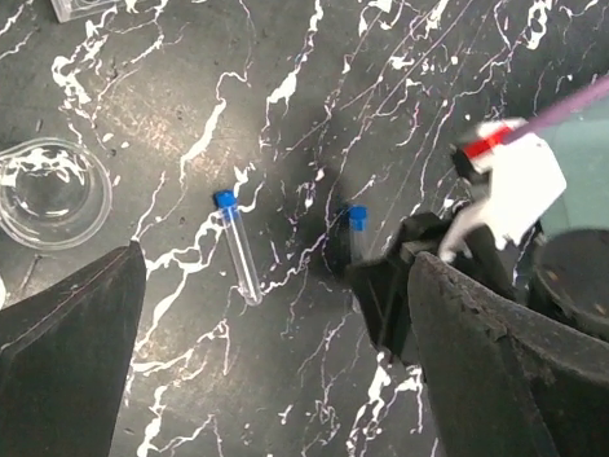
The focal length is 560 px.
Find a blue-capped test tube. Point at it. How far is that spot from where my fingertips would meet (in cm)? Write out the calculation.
Where the fingertips would meet: at (272, 261), depth: about 14.9 cm
Blue-capped test tube: at (224, 198), depth: about 38.4 cm
Forward = object depth - fingertip depth = 38.4 - 14.9 = 23.5 cm
Right of the fingertips: about -3.6 cm
Down from the fingertips: about -1.5 cm
Straight-line distance = sqrt(forward^2 + right^2 + down^2) = sqrt(23.5^2 + (-3.6)^2 + (-1.5)^2) = 23.8 cm
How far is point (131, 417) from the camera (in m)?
0.381
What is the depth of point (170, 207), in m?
0.378
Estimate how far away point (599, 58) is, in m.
0.528
